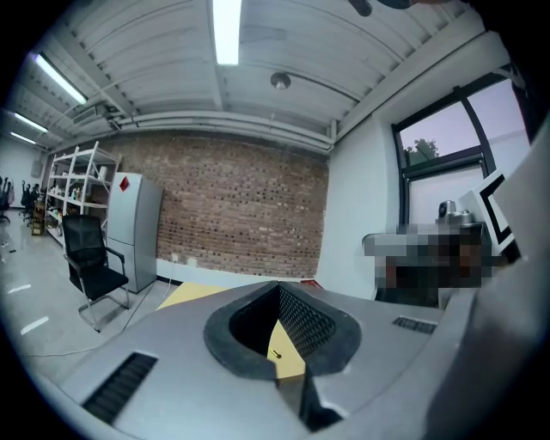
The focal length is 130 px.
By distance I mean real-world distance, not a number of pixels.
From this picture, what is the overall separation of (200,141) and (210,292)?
2073mm

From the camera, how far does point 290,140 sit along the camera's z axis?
70.23 inches

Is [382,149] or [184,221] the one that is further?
[184,221]

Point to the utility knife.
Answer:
(275, 353)

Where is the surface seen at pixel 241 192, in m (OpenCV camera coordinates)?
(-0.514, -0.358, 1.794)

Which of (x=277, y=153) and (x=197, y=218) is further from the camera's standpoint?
(x=277, y=153)

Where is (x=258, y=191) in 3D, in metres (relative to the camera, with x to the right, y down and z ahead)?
(-0.273, -0.389, 1.844)

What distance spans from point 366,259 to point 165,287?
102.11 inches

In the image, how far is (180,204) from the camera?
5.287ft

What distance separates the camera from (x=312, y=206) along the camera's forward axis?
2.008 meters

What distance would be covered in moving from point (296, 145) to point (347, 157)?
0.837 meters

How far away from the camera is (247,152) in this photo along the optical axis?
5.938 ft

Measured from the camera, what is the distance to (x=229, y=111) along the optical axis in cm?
163.6

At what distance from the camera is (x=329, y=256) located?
177.3 centimetres

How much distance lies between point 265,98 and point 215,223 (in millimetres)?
1880

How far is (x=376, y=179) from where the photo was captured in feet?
3.652

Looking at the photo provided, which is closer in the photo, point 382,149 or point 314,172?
point 382,149

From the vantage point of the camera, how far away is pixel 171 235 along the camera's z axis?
157.5 centimetres
